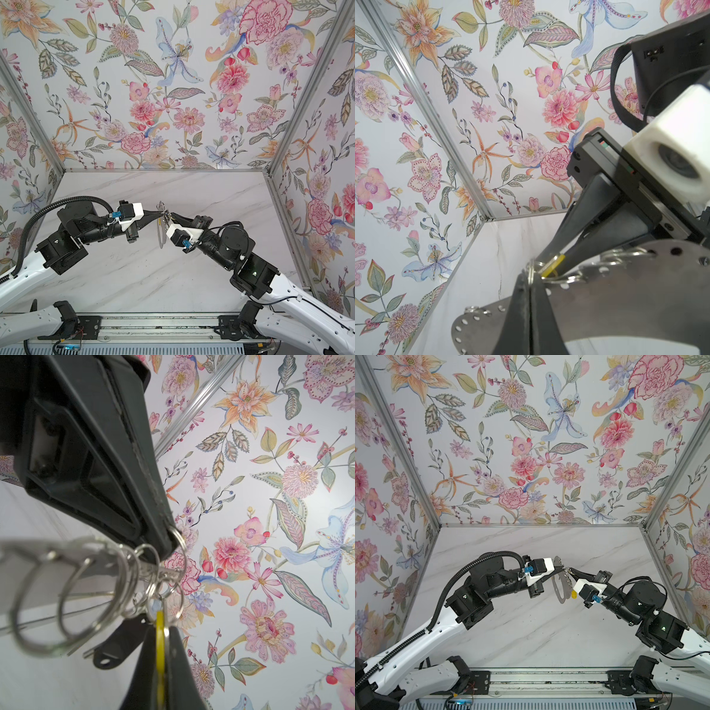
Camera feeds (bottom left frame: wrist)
**Now determine: pixel <316, 537> or the yellow tag located at <159, 623>, which is farther from the camera?
[A] pixel <316, 537>
[B] the yellow tag located at <159, 623>**
A

**What is the distance between the camera and pixel <274, 579>?
[A] 61.7 centimeters
[B] 33.1 centimeters
[C] 17.7 centimeters
[D] 9.5 centimeters**
A

**the depth at pixel <203, 402>?
[A] 164.8 centimeters
[B] 39.6 centimeters
[C] 80.7 centimeters
[D] 19.4 centimeters**
C

